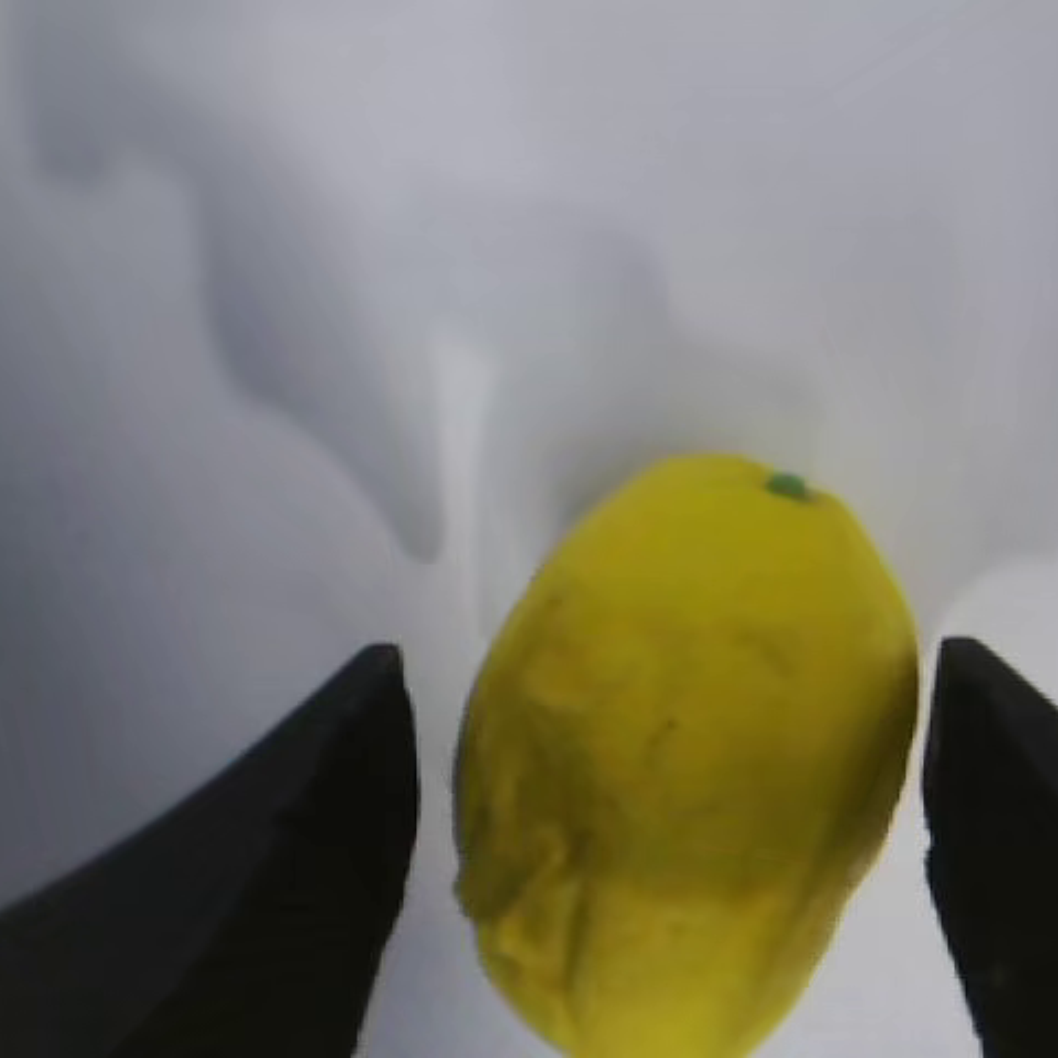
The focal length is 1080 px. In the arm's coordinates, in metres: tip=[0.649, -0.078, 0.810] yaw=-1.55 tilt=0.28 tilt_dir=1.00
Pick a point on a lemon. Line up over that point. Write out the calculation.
Lemon: pixel (691, 750)
Going straight down, the gripper lands at: (662, 715)
Gap right in the picture ≈ 0.008 m
Gap up in the picture ≈ 0.009 m (as if seen from straight overhead; perspective puts the point's pixel below the landing spot)
Picture right, in the arm's axes = (cos(yaw), sin(yaw)) = (cos(-1.55), sin(-1.55)) = (0.021, -1.000)
Picture up, in the arm's axes = (-sin(yaw), cos(yaw)) = (1.000, 0.021)
Move = gap right × picture right + gap up × picture up = 0.008 × (0.021, -1.000) + 0.009 × (1.000, 0.021) = (0.009, -0.008) m
New position = tip + move = (0.649, -0.078) + (0.009, -0.008) = (0.658, -0.086) m
Length of the move = √(0.009² + (-0.008)²) = 0.012 m
Already lined up (within 0.02 m)? 0.012 < 0.02, so yes
